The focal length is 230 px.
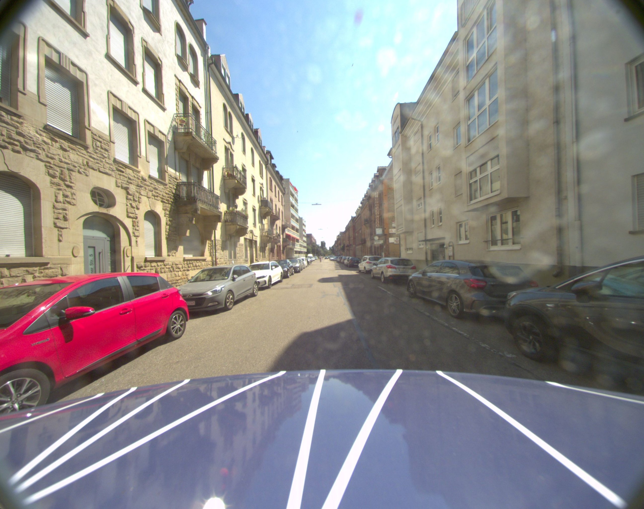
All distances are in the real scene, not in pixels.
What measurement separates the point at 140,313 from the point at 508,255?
39.7 ft

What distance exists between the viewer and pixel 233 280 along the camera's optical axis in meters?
7.75

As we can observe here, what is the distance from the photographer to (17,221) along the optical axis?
5.60 m

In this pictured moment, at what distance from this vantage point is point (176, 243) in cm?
1138

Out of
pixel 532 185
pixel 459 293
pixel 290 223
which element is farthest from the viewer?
pixel 290 223

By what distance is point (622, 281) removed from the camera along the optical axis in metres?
2.42

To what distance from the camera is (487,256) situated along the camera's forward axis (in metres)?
10.6

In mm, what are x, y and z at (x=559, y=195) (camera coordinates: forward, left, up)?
(7098, -7413, 1929)

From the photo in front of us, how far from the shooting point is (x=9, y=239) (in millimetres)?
5432

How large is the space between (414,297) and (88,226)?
11.1 meters

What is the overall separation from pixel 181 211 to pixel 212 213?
6.40 ft

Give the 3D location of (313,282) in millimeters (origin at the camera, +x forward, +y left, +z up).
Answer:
(14300, 603, -1627)

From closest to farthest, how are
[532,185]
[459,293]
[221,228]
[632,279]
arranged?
[632,279] → [459,293] → [532,185] → [221,228]

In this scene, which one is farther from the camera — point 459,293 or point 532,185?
point 532,185

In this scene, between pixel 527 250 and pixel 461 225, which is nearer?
pixel 527 250

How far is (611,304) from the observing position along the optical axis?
2484 millimetres

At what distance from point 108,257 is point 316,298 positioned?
7.64 meters

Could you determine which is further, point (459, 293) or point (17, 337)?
point (459, 293)

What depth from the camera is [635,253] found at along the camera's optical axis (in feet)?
18.0

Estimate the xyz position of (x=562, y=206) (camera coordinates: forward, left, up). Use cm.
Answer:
(710, -750, 159)

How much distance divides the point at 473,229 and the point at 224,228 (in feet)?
53.5

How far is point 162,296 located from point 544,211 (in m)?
11.4

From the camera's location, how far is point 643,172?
530cm
